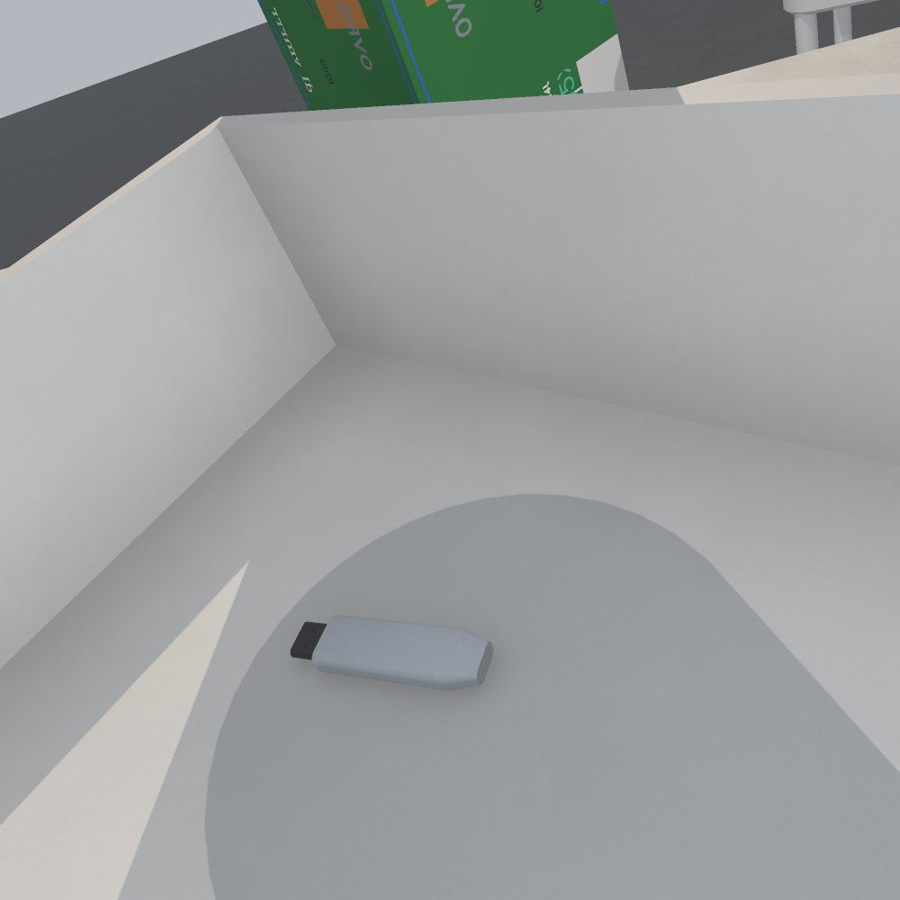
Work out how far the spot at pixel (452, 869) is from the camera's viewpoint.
About 132 millimeters from the camera.
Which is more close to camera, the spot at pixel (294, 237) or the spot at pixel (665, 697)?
The spot at pixel (665, 697) is in front.
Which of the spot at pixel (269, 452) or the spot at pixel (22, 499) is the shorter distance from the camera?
Closer: the spot at pixel (22, 499)
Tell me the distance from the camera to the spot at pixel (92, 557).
I'd say 217 millimeters.
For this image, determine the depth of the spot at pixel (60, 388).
That's 201 millimeters.
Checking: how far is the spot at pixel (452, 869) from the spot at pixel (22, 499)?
Just about 135 millimeters.
